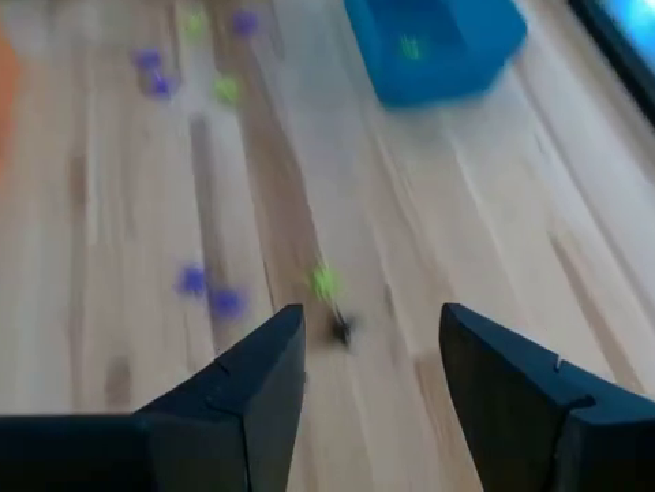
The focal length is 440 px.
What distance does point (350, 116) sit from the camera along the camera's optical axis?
400 mm

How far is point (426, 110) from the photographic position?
40.4 cm

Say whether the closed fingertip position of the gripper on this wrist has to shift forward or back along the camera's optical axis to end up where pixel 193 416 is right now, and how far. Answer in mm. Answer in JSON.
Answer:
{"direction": "back", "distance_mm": 52}

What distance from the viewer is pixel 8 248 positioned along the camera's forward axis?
0.345 meters

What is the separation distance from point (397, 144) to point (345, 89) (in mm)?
78

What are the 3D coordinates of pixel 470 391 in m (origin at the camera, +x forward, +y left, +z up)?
(0.087, -0.028, -0.029)

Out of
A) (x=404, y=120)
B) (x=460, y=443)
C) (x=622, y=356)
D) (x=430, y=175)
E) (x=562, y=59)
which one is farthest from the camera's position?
(x=562, y=59)

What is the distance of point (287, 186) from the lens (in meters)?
0.368

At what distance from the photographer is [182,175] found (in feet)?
1.225

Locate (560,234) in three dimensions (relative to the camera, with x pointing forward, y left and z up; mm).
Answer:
(348, -187, 9)

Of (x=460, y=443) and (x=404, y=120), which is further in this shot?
(x=404, y=120)

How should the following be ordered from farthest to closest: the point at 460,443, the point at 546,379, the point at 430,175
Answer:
the point at 430,175, the point at 460,443, the point at 546,379

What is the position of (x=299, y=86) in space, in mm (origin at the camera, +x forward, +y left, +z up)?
(417, 26, 150)

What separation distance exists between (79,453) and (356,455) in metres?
0.275

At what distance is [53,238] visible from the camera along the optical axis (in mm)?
348

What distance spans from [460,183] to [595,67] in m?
0.206

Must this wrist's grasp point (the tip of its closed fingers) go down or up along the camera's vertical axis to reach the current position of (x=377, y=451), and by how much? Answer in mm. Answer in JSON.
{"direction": "down", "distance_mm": 113}

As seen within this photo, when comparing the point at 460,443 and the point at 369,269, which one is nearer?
the point at 460,443

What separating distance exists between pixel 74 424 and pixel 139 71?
0.460 m

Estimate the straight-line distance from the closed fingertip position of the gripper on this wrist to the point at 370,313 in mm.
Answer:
215

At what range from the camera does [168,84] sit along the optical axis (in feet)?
1.375

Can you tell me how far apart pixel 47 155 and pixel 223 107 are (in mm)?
156

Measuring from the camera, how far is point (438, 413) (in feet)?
0.956

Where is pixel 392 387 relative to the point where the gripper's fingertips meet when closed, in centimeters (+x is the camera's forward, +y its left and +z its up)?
(19.0, -3.1, -7.7)

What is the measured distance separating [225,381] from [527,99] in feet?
1.409

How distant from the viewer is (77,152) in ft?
1.261

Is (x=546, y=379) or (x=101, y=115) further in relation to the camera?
(x=101, y=115)
